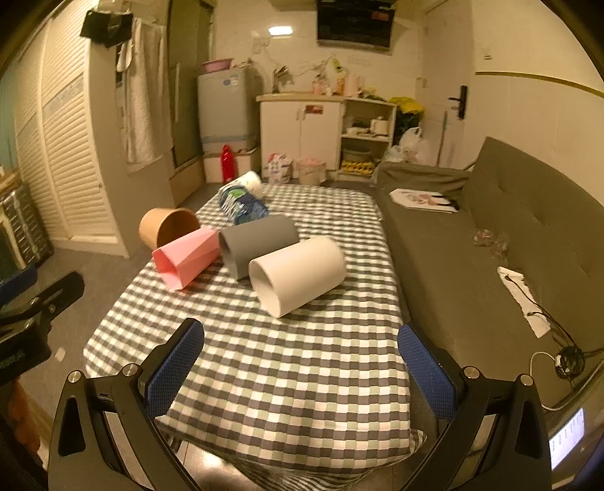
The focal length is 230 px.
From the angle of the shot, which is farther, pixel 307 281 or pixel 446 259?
pixel 446 259

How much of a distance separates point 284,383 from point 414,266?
618 mm

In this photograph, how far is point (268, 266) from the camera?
23.5 centimetres

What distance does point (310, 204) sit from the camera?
0.514 m

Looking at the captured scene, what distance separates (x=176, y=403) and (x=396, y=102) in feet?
7.895

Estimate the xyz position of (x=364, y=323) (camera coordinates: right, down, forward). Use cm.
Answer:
(7.2, 8.1, 25.5)

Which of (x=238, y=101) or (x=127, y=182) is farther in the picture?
(x=238, y=101)

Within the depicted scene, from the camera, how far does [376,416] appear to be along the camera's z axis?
167 mm

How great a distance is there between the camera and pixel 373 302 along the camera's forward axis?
0.925 feet

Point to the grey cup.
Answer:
[258, 241]

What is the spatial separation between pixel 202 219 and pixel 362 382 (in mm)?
420

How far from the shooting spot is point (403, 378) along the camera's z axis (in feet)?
0.646

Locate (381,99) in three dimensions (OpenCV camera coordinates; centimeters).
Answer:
(73.2, -143.2, 172.5)

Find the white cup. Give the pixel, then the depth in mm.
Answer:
(298, 275), 243 mm

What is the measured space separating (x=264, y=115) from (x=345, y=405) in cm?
212.2

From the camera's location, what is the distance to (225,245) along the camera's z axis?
0.331 metres

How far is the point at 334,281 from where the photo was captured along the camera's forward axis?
0.271m

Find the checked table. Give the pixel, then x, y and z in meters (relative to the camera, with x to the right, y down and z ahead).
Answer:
(264, 377), at (-0.037, 0.121, 0.203)

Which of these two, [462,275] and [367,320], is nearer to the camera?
[367,320]

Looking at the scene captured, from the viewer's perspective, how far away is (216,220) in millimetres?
449
